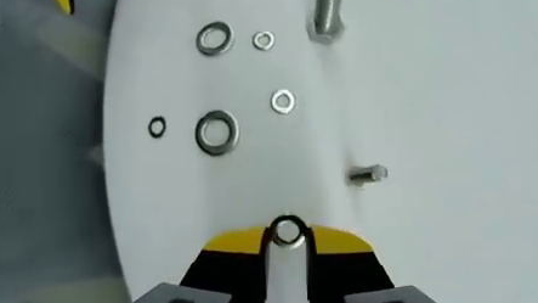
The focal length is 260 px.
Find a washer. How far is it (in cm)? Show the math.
Location: (215, 116)
Edge pixels: (217, 110), (217, 155)
Apparent span = 155 - 110 = 45 px
Real span ≈ 3.5 cm
Distance = focal length * real span / apparent span = 260 * 3.5 / 45 = 20.2 cm
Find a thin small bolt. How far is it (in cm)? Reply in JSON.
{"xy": [358, 175], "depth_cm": 15.6}
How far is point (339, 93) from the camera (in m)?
0.197
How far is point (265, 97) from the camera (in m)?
0.201
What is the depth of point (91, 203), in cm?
19.4
